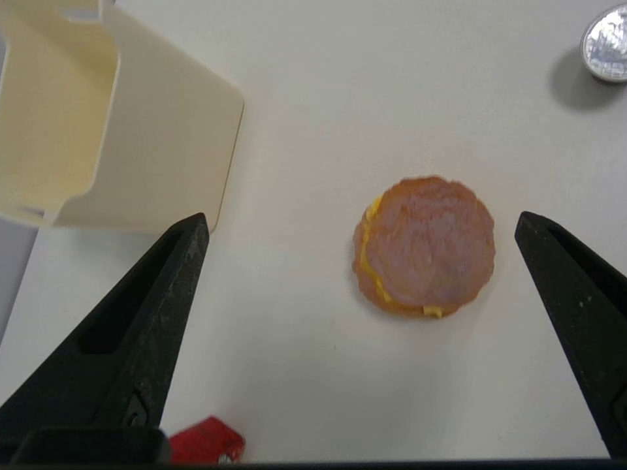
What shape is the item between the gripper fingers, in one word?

Round

The round pinkish-brown bun at pixel <426, 246> and pixel <368, 136>: which is further from the camera?

pixel <368, 136>

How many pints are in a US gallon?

Eight pints

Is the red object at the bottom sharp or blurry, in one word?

Blurry

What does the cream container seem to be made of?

It seems to be made of plastic.

Which sits closer to the camera, pixel <196, 437> or pixel <588, 220>, in this frame?

pixel <588, 220>

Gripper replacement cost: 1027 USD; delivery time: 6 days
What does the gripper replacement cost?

The gripper replacement costs 1027 USD.

